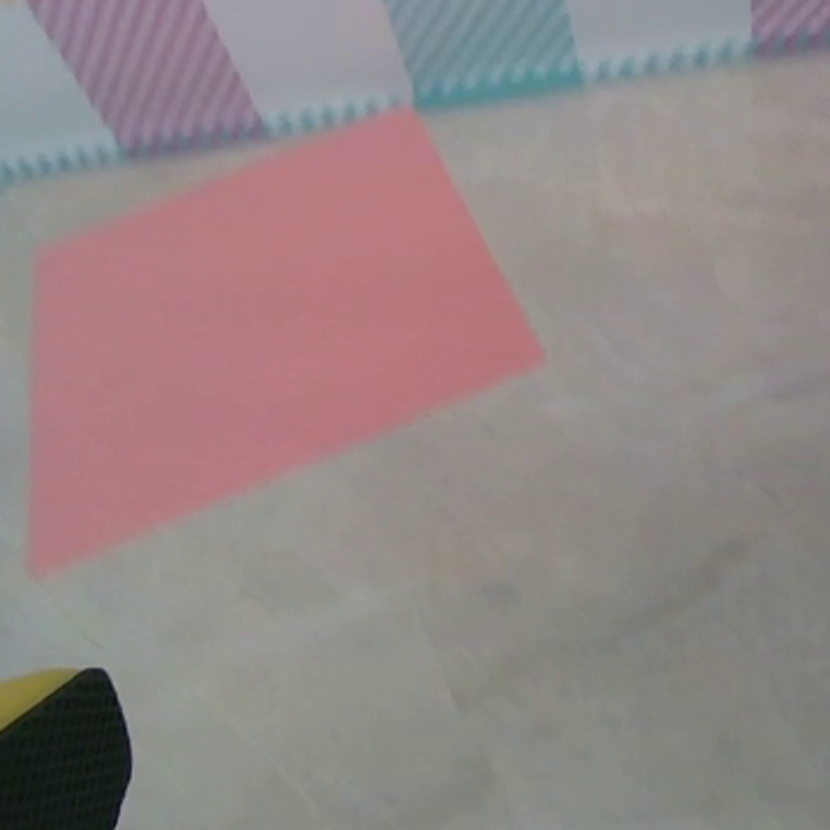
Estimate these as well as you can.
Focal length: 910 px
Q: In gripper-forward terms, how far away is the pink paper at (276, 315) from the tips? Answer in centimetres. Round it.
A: About 28 cm
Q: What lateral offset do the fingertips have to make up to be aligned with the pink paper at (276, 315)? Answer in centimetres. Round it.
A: Left by 12 cm
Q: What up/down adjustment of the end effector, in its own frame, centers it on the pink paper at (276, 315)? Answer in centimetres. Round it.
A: Down by 7 cm
